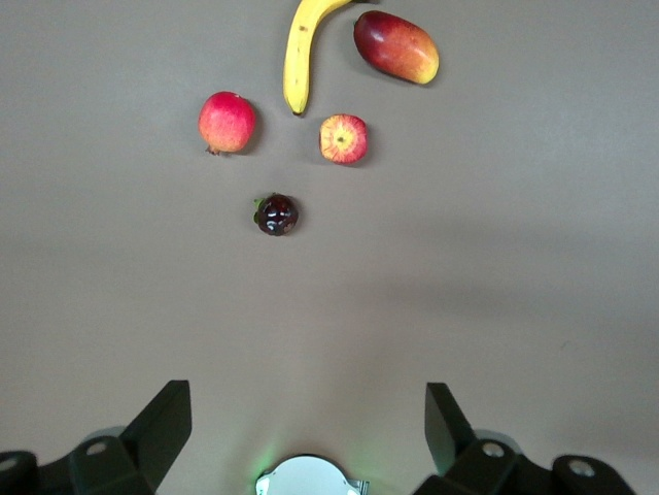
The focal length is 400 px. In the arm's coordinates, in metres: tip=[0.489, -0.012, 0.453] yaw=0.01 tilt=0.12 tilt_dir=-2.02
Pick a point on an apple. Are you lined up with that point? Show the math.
Apple: at (342, 137)
Going straight down, the gripper lands at: (341, 233)
Error right in the image ≈ 0.004 m
Error up in the image ≈ 0.137 m
Image right, in the arm's axes = (cos(yaw), sin(yaw)) = (cos(0.01), sin(0.01)) = (1.000, 0.010)
Image up, in the arm's axes = (-sin(yaw), cos(yaw)) = (-0.010, 1.000)
Move = error right × image right + error up × image up = 0.004 × (1.000, 0.010) + 0.137 × (-0.010, 1.000) = (0.003, 0.137) m
Goal = tip + move = (0.489, -0.012) + (0.003, 0.137) = (0.492, 0.125) m
Distance to move = √(0.003² + 0.137²) = 0.137 m
Lined up (within 0.02 m)? 0.137 ≥ 0.02, so no
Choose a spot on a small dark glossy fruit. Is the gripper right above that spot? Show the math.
Small dark glossy fruit: at (276, 213)
Going straight down, the gripper lands at: (341, 233)
Error right in the image ≈ -0.091 m
Error up in the image ≈ 0.037 m
Image right, in the arm's axes = (cos(yaw), sin(yaw)) = (cos(0.01), sin(0.01)) = (1.000, 0.010)
Image up, in the arm's axes = (-sin(yaw), cos(yaw)) = (-0.010, 1.000)
Move = error right × image right + error up × image up = -0.091 × (1.000, 0.010) + 0.037 × (-0.010, 1.000) = (-0.091, 0.036) m
Goal = tip + move = (0.489, -0.012) + (-0.091, 0.036) = (0.398, 0.024) m
Distance to move = √((-0.091)² + 0.036²) = 0.098 m
Lined up (within 0.02 m)? 0.098 ≥ 0.02, so no
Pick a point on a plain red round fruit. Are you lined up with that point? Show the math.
Plain red round fruit: at (228, 121)
Going straight down, the gripper lands at: (341, 233)
Error right in the image ≈ -0.145 m
Error up in the image ≈ 0.162 m
Image right, in the arm's axes = (cos(yaw), sin(yaw)) = (cos(0.01), sin(0.01)) = (1.000, 0.010)
Image up, in the arm's axes = (-sin(yaw), cos(yaw)) = (-0.010, 1.000)
Move = error right × image right + error up × image up = -0.145 × (1.000, 0.010) + 0.162 × (-0.010, 1.000) = (-0.147, 0.161) m
Goal = tip + move = (0.489, -0.012) + (-0.147, 0.161) = (0.342, 0.149) m
Distance to move = √((-0.147)² + 0.161²) = 0.218 m
Lined up (within 0.02 m)? 0.218 ≥ 0.02, so no
